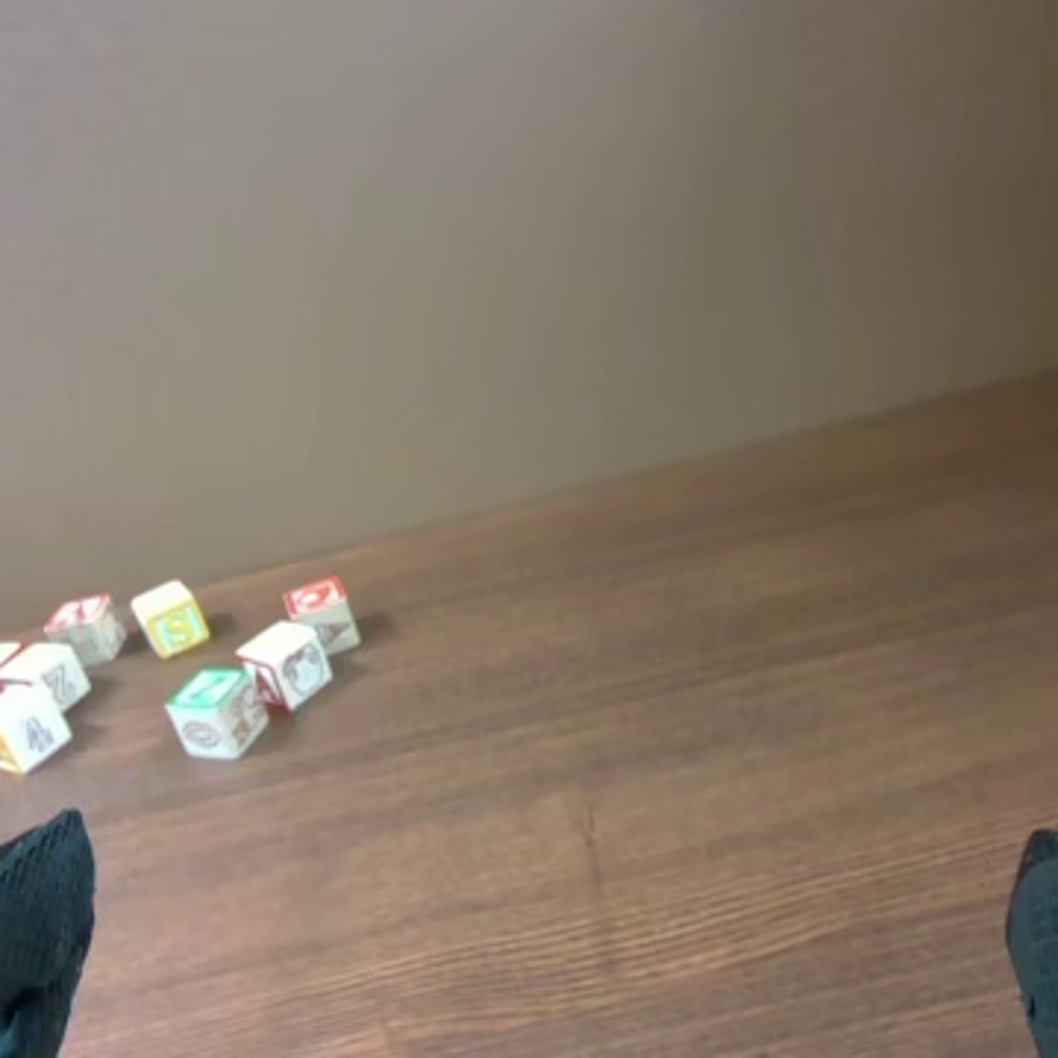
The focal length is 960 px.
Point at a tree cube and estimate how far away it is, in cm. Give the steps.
Position in the image: (283, 656)
Opposite edges: (270, 630), (304, 698)
Size in the image = √((304 − 270)² + (698 − 630)²) = 76 px
Actual size ≈ 3.7 cm
Distance = focal length × actual size ÷ size in the image = 960 × 3.7 ÷ 76 = 46.7 cm
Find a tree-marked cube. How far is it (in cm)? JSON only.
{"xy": [16, 724], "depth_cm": 46.2}
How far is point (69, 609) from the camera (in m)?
0.548
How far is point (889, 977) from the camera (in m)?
0.277
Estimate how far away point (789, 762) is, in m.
0.365
